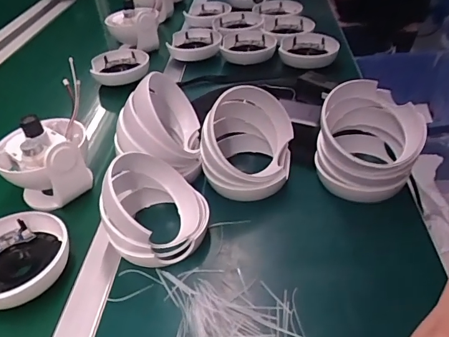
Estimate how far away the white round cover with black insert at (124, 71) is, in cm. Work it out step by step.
Edges: (89, 72), (149, 58)
True size ≈ 12.1 cm
Apparent size = √((149 - 89)² + (72 - 58)²) = 62 px
Focal length ≈ 410 px
Depth = focal length × true size / apparent size = 410 × 12.1 / 62 = 80.0 cm
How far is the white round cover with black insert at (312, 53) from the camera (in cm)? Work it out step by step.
Edges: (278, 49), (339, 49)
True size ≈ 12.4 cm
Apparent size = 339 - 278 = 61 px
Depth = focal length × true size / apparent size = 410 × 12.4 / 61 = 83.3 cm
